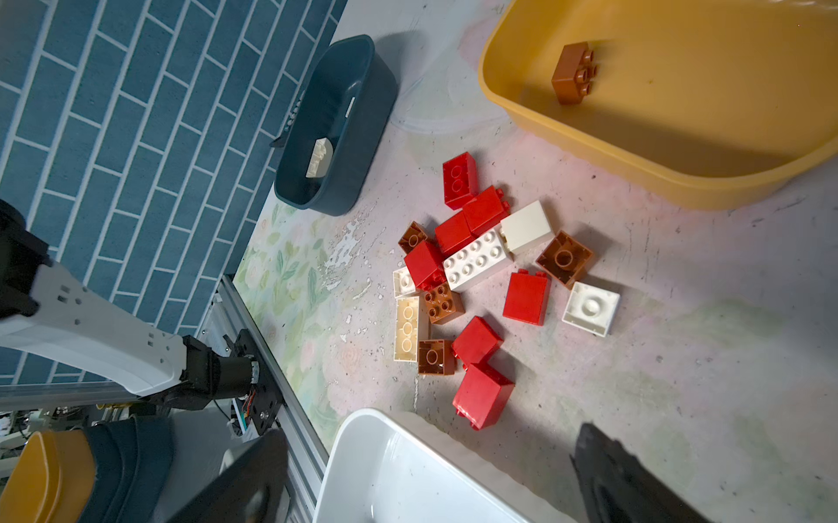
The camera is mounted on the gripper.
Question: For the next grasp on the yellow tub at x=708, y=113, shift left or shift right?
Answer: Should be right.

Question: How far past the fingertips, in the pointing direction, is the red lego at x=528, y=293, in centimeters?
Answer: About 15.7 centimeters along the axis.

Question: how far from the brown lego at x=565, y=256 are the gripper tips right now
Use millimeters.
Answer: Close to 201 millimeters.

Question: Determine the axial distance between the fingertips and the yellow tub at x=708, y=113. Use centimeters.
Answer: 18.2 centimeters in the pointing direction.

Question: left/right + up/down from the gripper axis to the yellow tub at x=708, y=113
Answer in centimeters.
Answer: It's 21.0 centimeters right and 8.7 centimeters up in the gripper's frame.

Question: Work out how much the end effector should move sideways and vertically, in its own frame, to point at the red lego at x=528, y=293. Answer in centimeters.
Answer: To center the red lego at x=528, y=293 on the tool axis, the gripper moves 9.0 centimeters right and 4.3 centimeters down.

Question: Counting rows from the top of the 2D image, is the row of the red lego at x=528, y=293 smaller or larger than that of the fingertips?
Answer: The row number is smaller for the red lego at x=528, y=293.

